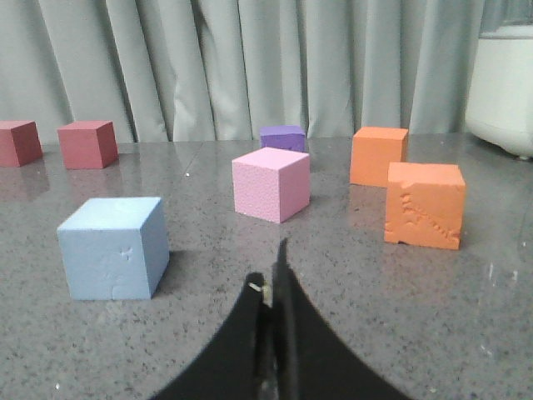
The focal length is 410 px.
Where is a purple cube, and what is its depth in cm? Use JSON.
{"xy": [281, 137], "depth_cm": 54.6}
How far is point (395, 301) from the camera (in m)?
0.297
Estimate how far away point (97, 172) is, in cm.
61.1
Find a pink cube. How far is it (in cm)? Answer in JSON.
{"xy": [87, 142], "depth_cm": 60.7}
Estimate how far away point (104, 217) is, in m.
0.310
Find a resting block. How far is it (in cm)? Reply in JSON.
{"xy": [113, 242], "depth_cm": 29.5}
